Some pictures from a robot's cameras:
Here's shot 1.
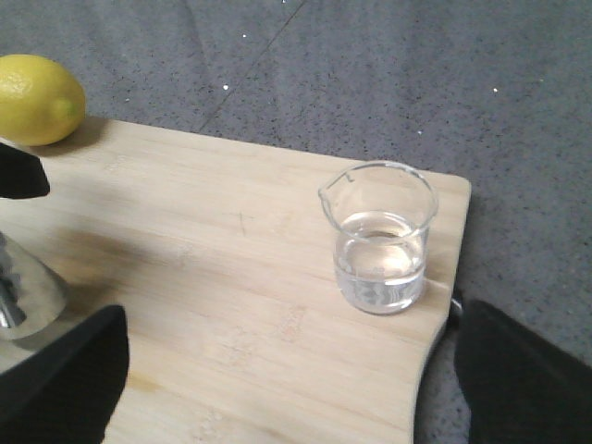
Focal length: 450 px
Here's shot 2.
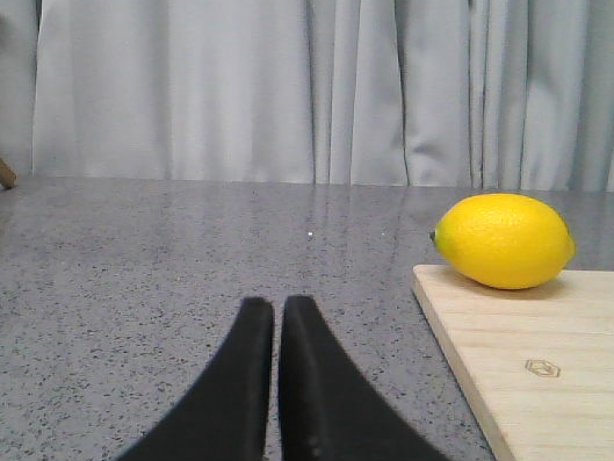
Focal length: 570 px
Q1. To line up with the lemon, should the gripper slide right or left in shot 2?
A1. right

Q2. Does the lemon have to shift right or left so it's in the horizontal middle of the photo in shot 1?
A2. right

